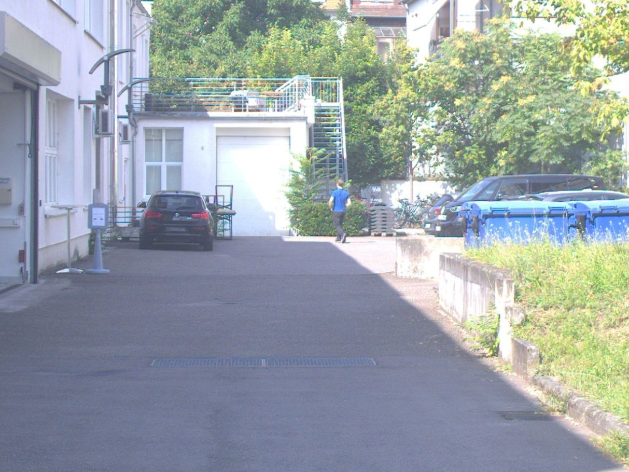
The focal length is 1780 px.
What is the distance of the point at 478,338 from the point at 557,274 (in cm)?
183

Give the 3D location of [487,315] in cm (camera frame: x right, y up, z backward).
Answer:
(166, -76, -1702)

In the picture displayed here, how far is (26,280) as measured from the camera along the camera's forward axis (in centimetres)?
2870

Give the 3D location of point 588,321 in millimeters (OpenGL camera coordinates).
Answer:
(2420, -748, -15663)

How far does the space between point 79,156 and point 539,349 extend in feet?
68.2

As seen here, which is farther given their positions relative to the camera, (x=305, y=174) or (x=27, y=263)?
(x=305, y=174)

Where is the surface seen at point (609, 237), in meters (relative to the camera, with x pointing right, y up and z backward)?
(3.46, -0.02, -20.79)

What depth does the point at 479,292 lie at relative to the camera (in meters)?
19.3

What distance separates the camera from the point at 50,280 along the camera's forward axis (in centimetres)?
2869

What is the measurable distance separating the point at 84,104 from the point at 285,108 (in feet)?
112

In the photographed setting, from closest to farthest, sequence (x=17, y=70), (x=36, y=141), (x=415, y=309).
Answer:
(x=415, y=309), (x=17, y=70), (x=36, y=141)

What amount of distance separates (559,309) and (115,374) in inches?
160

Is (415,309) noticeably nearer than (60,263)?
Yes

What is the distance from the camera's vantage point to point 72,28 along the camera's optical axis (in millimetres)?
31066

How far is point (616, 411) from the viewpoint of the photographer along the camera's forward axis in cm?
1209

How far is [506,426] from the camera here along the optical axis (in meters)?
12.4

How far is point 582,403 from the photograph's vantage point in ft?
42.9

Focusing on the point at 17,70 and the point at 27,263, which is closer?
the point at 17,70

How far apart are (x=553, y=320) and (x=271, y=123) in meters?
42.6

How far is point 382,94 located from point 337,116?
200cm

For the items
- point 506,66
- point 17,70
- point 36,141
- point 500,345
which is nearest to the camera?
point 500,345

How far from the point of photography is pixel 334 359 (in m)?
17.0

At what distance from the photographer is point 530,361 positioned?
15.5 m
